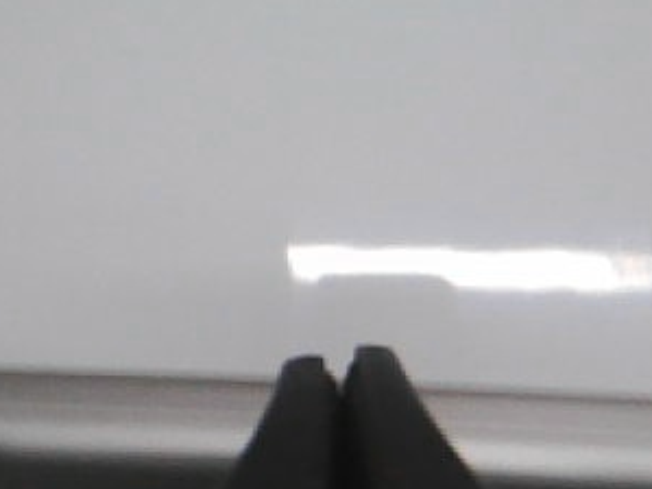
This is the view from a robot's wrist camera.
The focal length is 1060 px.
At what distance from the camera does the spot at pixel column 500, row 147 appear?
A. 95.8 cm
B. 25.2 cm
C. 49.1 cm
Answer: B
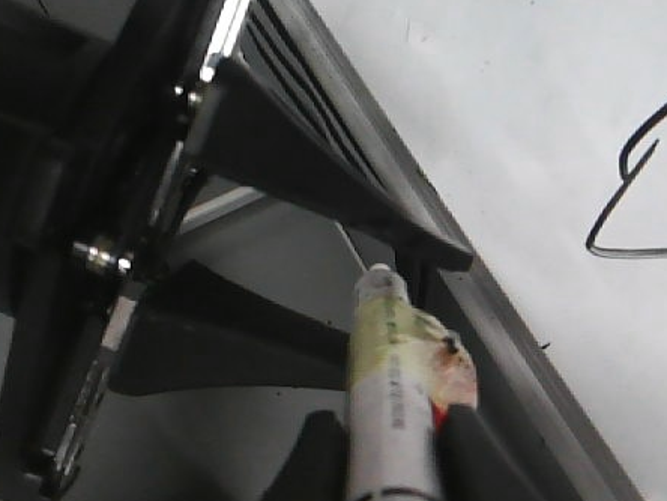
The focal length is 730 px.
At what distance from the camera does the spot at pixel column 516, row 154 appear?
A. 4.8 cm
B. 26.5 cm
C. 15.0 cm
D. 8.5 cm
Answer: B
